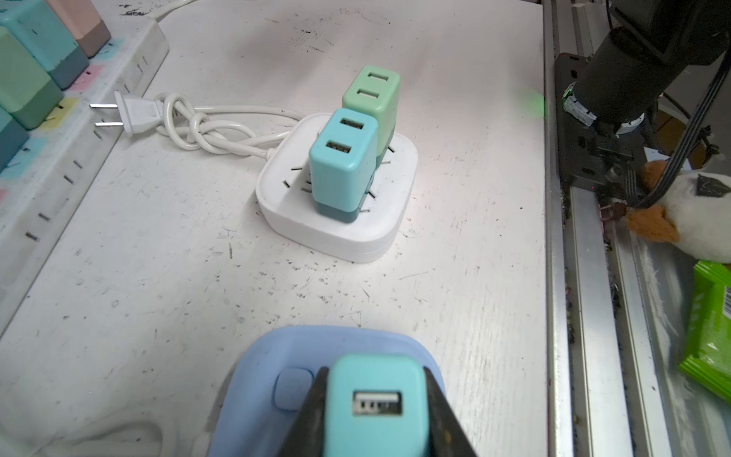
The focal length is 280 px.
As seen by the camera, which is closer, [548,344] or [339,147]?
[339,147]

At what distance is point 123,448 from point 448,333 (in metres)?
0.171

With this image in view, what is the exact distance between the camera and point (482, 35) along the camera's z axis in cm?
35.4

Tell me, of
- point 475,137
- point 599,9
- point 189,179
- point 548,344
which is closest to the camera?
point 548,344

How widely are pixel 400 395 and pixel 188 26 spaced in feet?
1.428

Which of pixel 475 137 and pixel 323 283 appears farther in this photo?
pixel 475 137

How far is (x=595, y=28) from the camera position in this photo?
0.374m

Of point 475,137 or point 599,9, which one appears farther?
point 599,9

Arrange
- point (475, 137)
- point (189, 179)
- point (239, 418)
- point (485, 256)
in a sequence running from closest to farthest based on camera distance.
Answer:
point (239, 418) < point (485, 256) < point (189, 179) < point (475, 137)

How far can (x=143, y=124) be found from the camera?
8.87 inches

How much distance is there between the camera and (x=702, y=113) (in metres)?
0.179

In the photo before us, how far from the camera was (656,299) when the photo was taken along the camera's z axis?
0.179m

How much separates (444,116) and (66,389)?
1.034ft

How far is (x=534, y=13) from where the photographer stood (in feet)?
1.288

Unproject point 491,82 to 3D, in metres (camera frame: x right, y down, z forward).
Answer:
(0.140, -0.152, 0.301)

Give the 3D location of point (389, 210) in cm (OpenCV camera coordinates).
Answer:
(1.5, -1.1, 17.5)

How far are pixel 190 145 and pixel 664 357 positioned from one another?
1.158ft

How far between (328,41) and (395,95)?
221 mm

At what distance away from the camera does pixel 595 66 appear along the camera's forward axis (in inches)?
9.21

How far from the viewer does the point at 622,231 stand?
208 mm

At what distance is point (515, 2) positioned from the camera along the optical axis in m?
0.410

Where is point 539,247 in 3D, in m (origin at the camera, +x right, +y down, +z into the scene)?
(0.127, 0.013, 0.200)

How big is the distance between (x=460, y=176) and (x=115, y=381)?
0.253 m
